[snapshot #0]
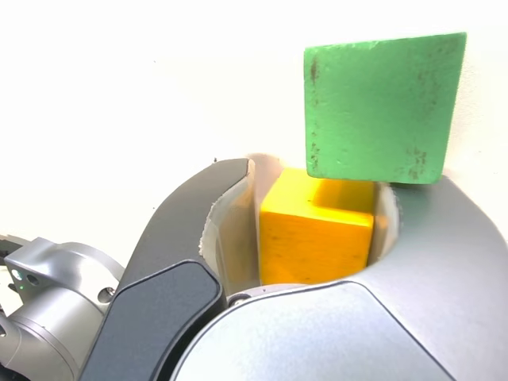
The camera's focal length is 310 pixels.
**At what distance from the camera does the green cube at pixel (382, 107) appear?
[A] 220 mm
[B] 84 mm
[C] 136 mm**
[B] 84 mm

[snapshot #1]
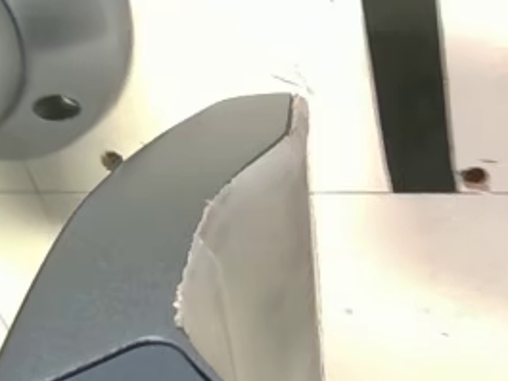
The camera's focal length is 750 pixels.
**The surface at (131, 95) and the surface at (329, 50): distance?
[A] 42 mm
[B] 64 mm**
[B] 64 mm

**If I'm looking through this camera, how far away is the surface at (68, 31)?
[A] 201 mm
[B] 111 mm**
[A] 201 mm

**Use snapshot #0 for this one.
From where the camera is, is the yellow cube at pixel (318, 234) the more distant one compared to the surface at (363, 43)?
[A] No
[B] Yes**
[B] Yes

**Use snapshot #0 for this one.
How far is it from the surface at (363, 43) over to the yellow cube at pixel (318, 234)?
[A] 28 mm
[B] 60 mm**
[B] 60 mm

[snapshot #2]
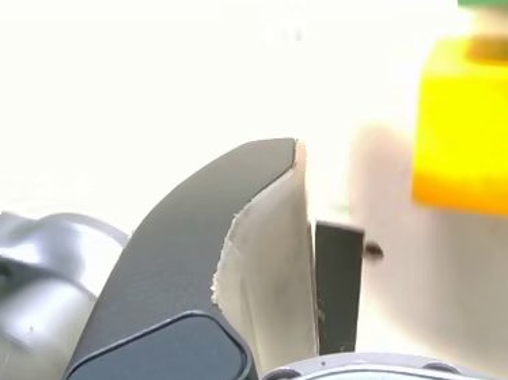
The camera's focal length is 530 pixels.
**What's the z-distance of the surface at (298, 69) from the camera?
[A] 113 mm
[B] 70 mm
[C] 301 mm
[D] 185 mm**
[D] 185 mm

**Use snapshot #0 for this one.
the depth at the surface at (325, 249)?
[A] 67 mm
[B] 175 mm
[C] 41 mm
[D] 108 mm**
[D] 108 mm

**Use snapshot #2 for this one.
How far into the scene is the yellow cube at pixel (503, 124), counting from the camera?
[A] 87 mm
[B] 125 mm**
[B] 125 mm

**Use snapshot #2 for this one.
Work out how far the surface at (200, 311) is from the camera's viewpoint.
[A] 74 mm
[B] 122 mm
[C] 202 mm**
[A] 74 mm

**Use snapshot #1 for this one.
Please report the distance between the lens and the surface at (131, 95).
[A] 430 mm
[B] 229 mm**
[B] 229 mm

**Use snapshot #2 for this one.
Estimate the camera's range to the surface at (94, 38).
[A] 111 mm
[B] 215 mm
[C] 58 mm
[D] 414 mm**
[B] 215 mm

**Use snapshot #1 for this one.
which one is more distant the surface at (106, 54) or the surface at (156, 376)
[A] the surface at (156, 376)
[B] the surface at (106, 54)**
[B] the surface at (106, 54)

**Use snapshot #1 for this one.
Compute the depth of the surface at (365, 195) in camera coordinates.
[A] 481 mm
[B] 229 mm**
[B] 229 mm

